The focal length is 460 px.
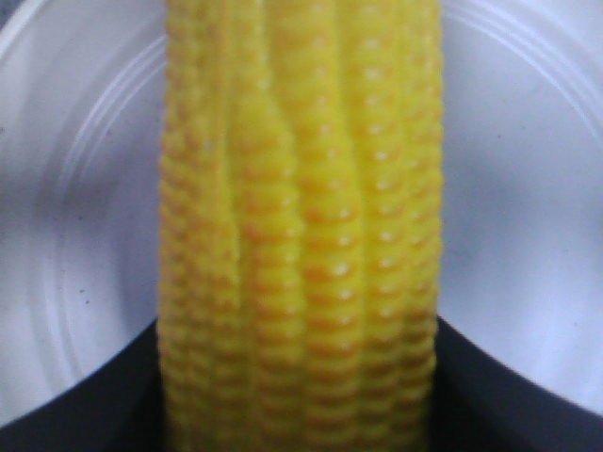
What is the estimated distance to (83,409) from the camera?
6.9 centimetres

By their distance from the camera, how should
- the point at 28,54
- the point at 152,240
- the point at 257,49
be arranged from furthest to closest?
1. the point at 152,240
2. the point at 28,54
3. the point at 257,49

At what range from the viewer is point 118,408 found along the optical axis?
69 mm

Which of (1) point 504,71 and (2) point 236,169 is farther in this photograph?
(1) point 504,71

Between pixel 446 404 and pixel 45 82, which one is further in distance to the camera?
pixel 45 82

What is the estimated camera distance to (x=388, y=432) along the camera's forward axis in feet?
0.254

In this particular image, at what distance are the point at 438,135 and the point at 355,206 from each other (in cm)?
2.1

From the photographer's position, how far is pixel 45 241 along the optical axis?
117mm

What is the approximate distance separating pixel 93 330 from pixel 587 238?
0.415 feet

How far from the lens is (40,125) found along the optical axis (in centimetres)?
10.8

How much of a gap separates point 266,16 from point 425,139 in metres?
0.031

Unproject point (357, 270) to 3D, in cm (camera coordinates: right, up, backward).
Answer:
(1.0, -1.0, -7.2)

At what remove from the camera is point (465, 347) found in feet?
0.283

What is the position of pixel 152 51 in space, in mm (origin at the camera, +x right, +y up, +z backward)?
(-33, 37, -110)

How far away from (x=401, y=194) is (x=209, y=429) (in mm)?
49

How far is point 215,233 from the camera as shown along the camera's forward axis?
0.234ft

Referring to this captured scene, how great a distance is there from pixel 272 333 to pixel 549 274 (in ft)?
0.266

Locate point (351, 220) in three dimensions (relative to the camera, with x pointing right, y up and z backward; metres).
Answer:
(0.009, -0.002, -0.070)

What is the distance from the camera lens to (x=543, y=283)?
0.117 m

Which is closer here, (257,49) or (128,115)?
(257,49)

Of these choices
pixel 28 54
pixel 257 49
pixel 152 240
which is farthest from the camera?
pixel 152 240

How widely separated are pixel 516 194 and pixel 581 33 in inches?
1.50

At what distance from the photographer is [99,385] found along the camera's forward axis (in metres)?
0.076
